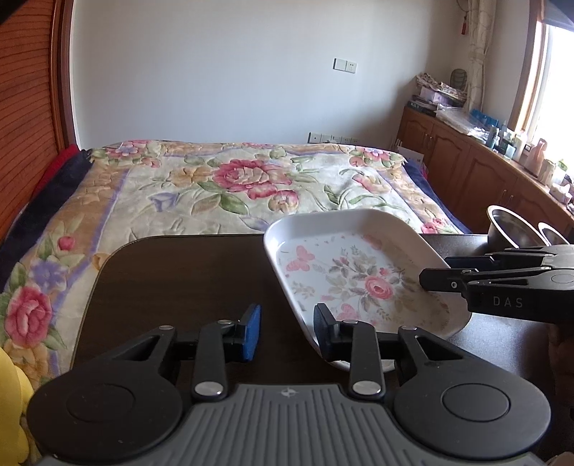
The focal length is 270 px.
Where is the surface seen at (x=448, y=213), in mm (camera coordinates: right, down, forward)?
(663, -159, 984)

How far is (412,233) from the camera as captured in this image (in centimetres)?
22.7

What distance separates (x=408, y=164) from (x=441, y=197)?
615 millimetres

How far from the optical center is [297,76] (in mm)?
1539

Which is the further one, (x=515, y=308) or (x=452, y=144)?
(x=452, y=144)

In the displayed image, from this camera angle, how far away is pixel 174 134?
62.98 inches

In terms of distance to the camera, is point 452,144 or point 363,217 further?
point 452,144

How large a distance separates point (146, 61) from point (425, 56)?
2.03m

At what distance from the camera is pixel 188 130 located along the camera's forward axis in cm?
161.4

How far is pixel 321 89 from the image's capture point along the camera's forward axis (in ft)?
5.35

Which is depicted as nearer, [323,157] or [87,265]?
[87,265]

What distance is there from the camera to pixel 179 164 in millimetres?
884

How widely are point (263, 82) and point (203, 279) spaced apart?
5.765ft

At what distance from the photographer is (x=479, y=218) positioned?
128.9cm

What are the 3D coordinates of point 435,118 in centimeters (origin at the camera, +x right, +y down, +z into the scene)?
(103.1, -94.7, 154.2)

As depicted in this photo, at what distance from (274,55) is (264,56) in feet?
0.22

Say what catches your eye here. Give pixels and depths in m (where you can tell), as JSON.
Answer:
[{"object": "floral cover", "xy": [233, 179], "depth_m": 0.847}, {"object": "steel bowl", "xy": [502, 226]}, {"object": "square white plate", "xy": [359, 276], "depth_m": 0.207}, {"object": "dark table", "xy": [179, 280], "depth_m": 0.185}]

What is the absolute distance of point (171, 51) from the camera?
1.21m
